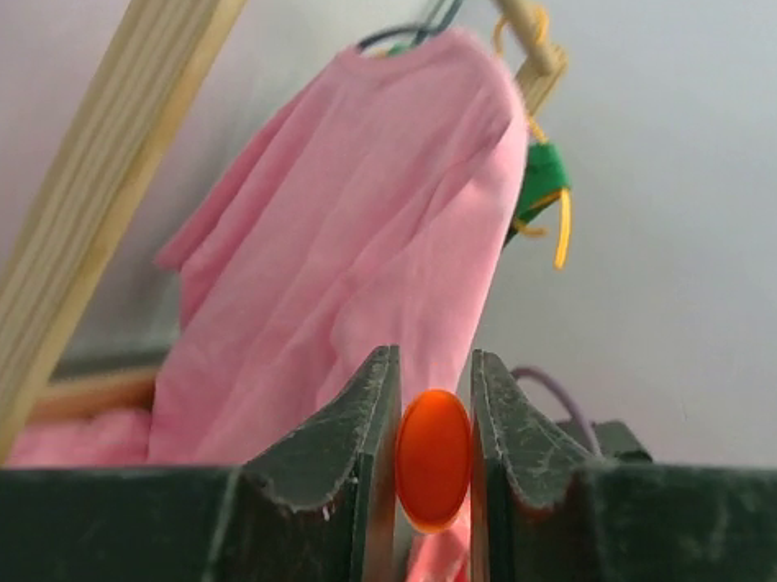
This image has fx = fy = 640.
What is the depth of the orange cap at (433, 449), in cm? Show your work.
True size ≈ 2.6 cm
Endpoints: (433, 391), (433, 531)
Size in the image = 531 − 391 = 140 px
Depth = focal length × true size ÷ size in the image = 640 × 2.6 ÷ 140 = 11.9 cm
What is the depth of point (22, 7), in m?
0.473
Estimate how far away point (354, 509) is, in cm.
6.1
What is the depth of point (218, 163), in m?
0.746
